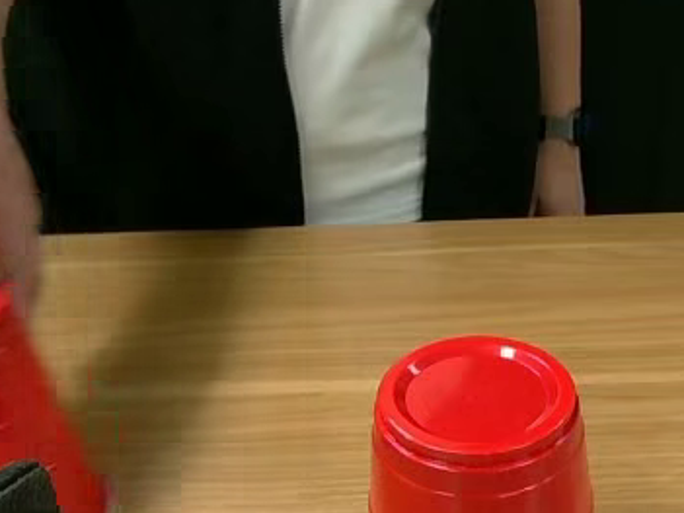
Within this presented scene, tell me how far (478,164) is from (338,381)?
0.273 metres

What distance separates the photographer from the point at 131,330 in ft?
1.735

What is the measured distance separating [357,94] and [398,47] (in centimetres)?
5.1

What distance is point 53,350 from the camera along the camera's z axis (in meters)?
0.516

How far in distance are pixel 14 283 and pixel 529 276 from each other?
0.331 metres

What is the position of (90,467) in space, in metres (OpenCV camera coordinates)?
(-0.117, 0.098, 0.370)

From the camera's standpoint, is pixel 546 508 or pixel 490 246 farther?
pixel 490 246

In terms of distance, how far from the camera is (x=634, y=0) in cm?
66.7

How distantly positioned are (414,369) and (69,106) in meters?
0.543

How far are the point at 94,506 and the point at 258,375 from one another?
0.126 metres

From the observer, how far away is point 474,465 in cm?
21.0

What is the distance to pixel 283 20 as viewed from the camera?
607 mm

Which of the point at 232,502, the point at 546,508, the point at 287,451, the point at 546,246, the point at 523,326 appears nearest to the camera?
the point at 546,508

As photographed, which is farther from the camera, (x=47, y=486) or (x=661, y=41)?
(x=661, y=41)

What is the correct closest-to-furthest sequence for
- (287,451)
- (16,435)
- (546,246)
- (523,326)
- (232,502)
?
1. (16,435)
2. (232,502)
3. (287,451)
4. (523,326)
5. (546,246)

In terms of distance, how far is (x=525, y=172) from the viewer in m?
0.653

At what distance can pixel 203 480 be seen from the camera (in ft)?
1.260

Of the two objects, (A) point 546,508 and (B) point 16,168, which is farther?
(B) point 16,168

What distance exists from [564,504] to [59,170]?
0.619 meters

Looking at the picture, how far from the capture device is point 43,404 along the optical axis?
1.113 feet

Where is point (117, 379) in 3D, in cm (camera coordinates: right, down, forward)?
(-13.4, 7.4, 47.5)

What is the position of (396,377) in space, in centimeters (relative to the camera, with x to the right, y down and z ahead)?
(1.8, 3.8, 24.3)

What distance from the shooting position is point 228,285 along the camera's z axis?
57.1 centimetres
